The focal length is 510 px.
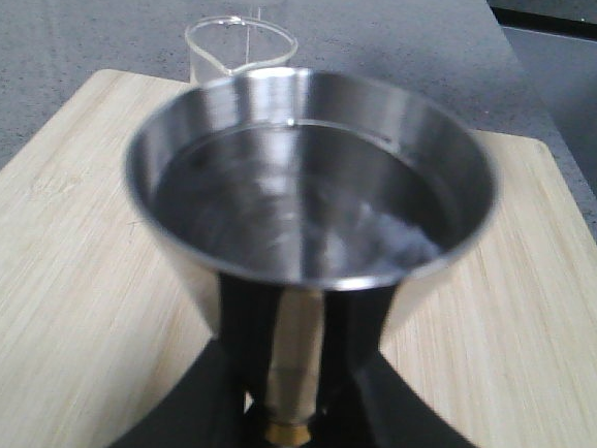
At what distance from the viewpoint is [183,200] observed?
0.095 metres

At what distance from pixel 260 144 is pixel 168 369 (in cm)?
9.1

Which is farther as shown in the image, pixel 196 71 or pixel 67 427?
pixel 196 71

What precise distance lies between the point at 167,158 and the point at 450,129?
5.1 centimetres

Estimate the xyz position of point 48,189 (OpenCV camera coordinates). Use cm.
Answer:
(-10.8, -1.5, 21.8)

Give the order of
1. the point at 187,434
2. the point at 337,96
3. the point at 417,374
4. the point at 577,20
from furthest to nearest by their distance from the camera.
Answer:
the point at 577,20 > the point at 417,374 > the point at 337,96 > the point at 187,434

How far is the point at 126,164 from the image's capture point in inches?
3.02

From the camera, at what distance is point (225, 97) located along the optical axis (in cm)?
9.9

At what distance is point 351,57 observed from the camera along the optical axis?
415 millimetres

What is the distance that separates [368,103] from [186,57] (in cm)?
30.4

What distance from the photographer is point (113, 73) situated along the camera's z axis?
0.302m

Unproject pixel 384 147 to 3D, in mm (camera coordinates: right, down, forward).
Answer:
(18, -16, 104)

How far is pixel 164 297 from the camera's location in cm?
18.3

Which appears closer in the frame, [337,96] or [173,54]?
[337,96]

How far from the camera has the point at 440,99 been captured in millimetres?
390

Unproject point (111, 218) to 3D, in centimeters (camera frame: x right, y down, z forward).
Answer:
(-7.7, -0.2, 21.0)

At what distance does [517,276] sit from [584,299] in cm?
2.9

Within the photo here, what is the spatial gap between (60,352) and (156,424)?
0.349ft

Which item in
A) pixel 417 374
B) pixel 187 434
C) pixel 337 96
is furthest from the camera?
pixel 417 374

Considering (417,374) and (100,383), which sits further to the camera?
(417,374)

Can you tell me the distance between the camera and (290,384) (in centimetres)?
8.1

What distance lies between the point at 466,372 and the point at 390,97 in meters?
0.128

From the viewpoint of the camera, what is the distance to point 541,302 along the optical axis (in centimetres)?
22.4
